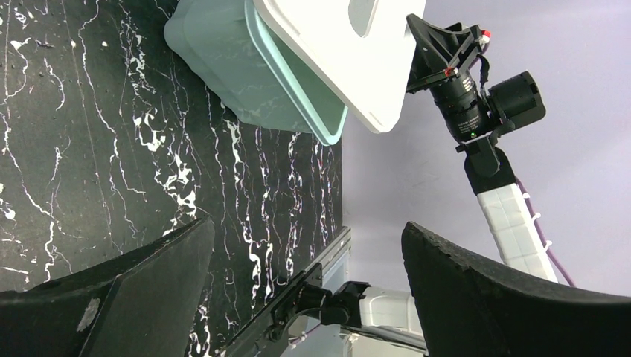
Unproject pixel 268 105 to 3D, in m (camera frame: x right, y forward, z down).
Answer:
(-0.048, 0.373, -0.089)

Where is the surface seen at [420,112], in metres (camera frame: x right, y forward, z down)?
(0.256, 0.745, -0.160)

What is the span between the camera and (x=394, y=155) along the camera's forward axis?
0.798m

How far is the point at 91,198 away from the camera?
0.292 metres

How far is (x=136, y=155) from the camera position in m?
0.327

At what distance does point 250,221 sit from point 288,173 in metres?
0.130

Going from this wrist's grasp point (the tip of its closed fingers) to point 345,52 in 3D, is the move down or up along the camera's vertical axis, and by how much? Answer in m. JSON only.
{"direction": "up", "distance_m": 0.144}

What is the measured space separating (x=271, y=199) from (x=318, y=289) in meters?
0.233

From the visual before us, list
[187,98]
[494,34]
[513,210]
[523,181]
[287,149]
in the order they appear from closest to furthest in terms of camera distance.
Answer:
[187,98] < [513,210] < [287,149] < [494,34] < [523,181]

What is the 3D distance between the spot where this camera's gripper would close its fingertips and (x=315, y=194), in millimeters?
563

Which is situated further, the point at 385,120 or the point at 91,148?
the point at 385,120

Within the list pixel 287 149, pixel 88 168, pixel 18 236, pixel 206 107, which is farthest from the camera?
pixel 287 149

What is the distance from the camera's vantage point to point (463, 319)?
83 millimetres

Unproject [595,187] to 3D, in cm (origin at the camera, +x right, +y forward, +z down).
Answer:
(57.2, 63.5, 1.2)

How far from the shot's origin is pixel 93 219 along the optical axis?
11.61 inches

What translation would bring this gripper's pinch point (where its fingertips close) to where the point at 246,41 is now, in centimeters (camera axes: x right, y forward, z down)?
(-5.2, 12.5, -13.8)

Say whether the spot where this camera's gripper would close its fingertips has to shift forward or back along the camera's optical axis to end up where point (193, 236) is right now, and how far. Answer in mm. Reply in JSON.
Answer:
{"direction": "back", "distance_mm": 32}

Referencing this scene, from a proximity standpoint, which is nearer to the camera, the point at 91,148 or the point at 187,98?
the point at 91,148

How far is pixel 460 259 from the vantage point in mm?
91

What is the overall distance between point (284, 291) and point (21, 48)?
1.758 ft

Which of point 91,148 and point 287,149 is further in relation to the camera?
point 287,149

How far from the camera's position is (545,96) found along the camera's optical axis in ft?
2.078

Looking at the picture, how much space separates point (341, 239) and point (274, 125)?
0.512 m

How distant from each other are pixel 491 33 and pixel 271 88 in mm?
555

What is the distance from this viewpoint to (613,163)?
2.010 ft

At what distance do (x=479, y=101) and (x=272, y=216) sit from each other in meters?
0.371

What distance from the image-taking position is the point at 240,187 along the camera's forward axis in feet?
1.574
